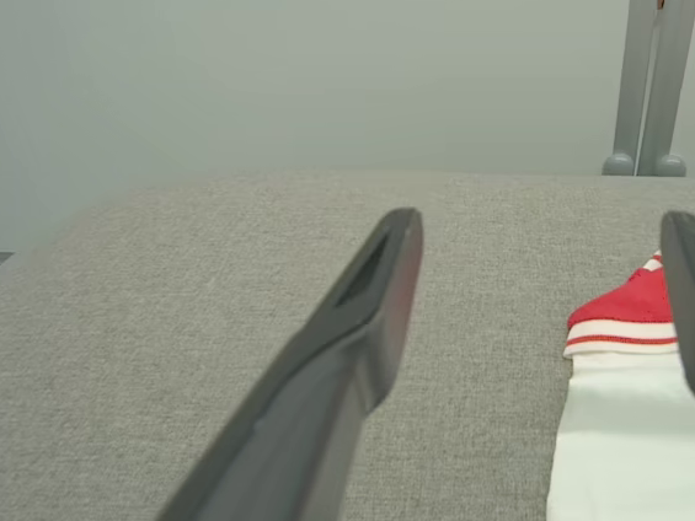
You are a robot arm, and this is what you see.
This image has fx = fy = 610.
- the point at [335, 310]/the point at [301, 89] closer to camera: The point at [335, 310].
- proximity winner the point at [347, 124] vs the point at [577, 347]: The point at [577, 347].
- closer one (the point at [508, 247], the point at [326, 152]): The point at [508, 247].
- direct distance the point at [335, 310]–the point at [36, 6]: 83.3 centimeters.
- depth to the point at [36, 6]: 77.9 centimeters.
